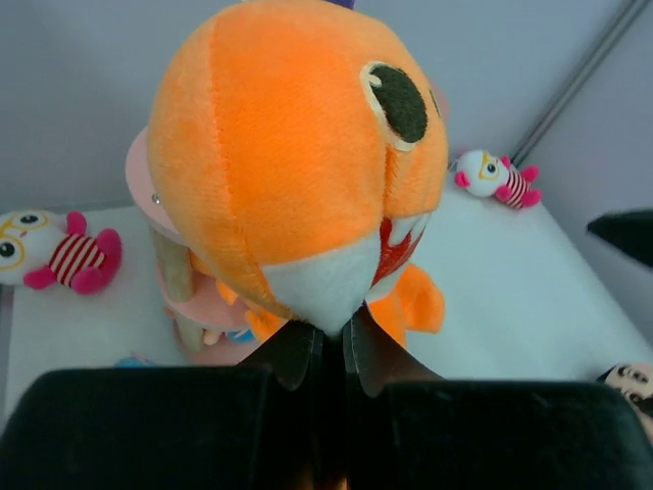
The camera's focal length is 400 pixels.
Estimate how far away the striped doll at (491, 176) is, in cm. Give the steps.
True span ≈ 20.1 cm
Endpoints: (456, 165), (540, 192)
Apparent span = √((540 - 456)² + (192 - 165)²) = 88 px
Depth = focal length · true span / apparent span = 400 · 20.1 / 88 = 91.4 cm
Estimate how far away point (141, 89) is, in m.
0.594
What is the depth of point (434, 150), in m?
0.106
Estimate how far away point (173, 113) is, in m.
0.092
